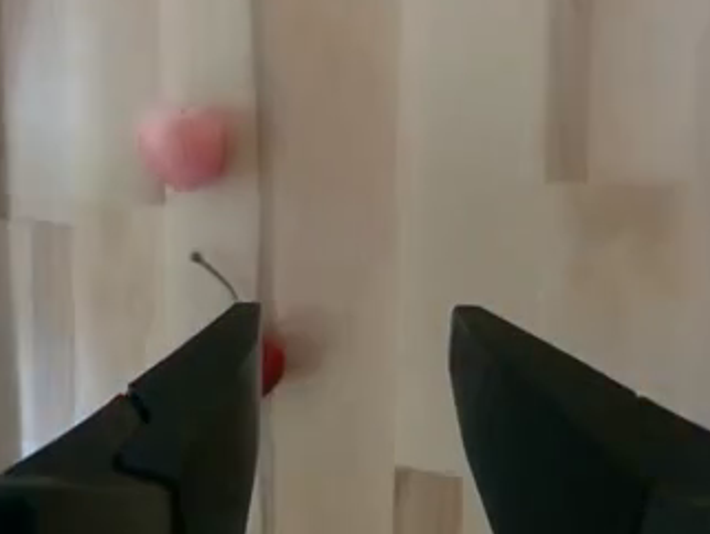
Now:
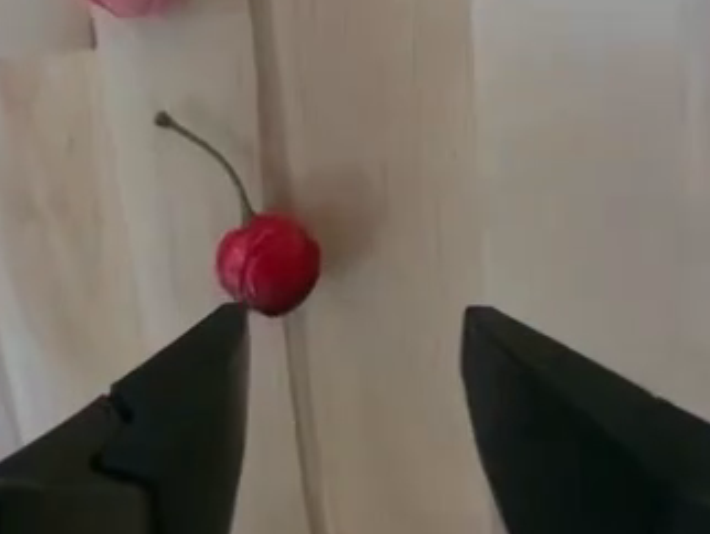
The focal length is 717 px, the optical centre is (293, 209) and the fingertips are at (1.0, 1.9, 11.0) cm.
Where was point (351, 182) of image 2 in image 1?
[315, 318]
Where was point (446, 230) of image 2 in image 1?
[373, 359]
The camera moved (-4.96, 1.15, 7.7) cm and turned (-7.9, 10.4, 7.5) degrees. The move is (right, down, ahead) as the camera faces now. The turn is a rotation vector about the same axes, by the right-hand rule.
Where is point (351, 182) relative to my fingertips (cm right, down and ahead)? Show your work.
Match in image 1: (315, 318)
Lens distortion: small
Without the rotation = (315, 318) rotated by (7.9, -10.4, -7.5) degrees = (192, 224)
Shift in x = 192 - 351 = -159 px
Pixels from centre = 192 - 293 = -101 px
Depth = (focal length * move right - pixels from centre * move ahead) / shift = (717 * (-4.96) - (-101) * 7.7) / (-159) = (-3556.32 - (-777.7)) / (-159) = -2778.62 / (-159) = 17.5 cm
Right of the camera = (x - centre x) * depth / focal length = (351 - 293) * 17.5 / 717 = 1.4 cm
Down from the camera = (y - centre y) * depth / focal length = (182 - 209) * 17.5 / 717 = -0.7 cm
From the fingertips = (right, down, depth) - fingertips = (1.4, -0.7, 17.5) - (1.0, 1.9, 11.0) = (0.4, -2.6, 6.5) cm
Between the fingers? no
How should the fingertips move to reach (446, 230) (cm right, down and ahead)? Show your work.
Match in image 1: (373, 359)
Lens distortion: small
Without the rotation = (373, 359) rotated by (7.9, -10.4, -7.5) degrees = (254, 255)
Shift in x = 254 - 446 = -192 px
Pixels from centre = 254 - 293 = -39 px
Depth = (focal length * move right - pixels from centre * move ahead) / shift = (717 * (-4.96) - (-39) * 7.7) / (-192) = (-3556.32 - (-300.3)) / (-192) = -3256.02 / (-192) = 17.0 cm
Right of the camera = (x - centre x) * depth / focal length = (446 - 293) * 17.0 / 717 = 3.6 cm
Down from the camera = (y - centre y) * depth / focal length = (230 - 209) * 17.0 / 717 = 0.5 cm
From the fingertips = (right, down, depth) - fingertips = (3.6, 0.5, 17.0) - (1.0, 1.9, 11.0) = (2.6, -1.4, 6.0) cm
Between the fingers? no
